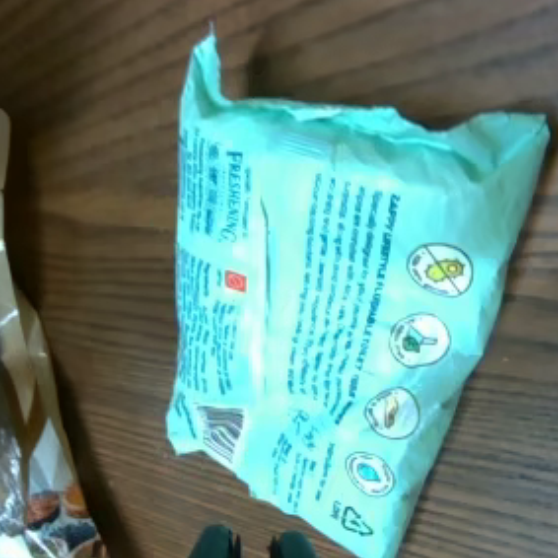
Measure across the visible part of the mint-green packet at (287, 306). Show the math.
Real size ≈ 7.3 cm
Edges: (177, 279), (479, 354)
Apparent size = √((479 − 177)² + (354 − 279)²) = 311 px
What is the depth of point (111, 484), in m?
0.264
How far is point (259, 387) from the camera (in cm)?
15.7
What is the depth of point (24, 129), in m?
0.219
